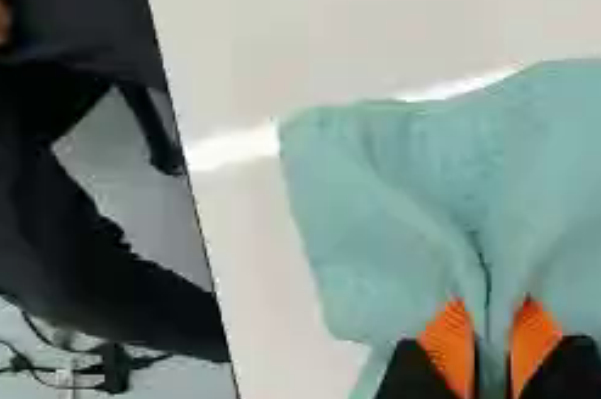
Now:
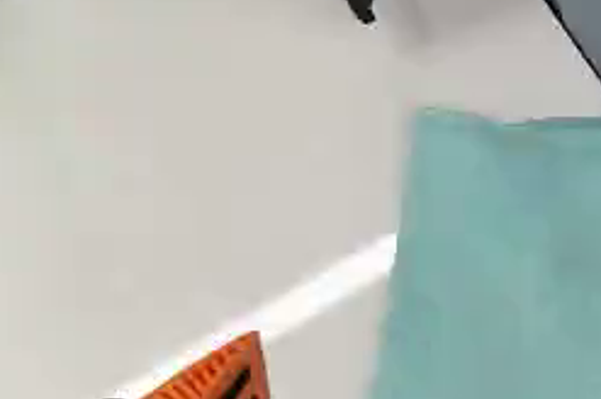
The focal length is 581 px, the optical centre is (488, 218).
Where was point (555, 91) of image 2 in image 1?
out of view
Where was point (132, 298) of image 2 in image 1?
out of view
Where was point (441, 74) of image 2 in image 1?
out of view
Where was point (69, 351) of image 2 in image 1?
out of view
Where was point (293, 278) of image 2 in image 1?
out of view
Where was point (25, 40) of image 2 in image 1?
out of view
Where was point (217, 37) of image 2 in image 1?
out of view
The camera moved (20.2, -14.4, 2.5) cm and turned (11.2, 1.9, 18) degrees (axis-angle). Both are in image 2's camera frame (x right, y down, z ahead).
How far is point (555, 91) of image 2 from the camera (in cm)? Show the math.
Same point in image 1: out of view, so can't triangulate
Depth ≈ 38.5 cm
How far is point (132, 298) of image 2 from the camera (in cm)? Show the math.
Same point in image 1: out of view, so can't triangulate
Depth ≈ 38.2 cm
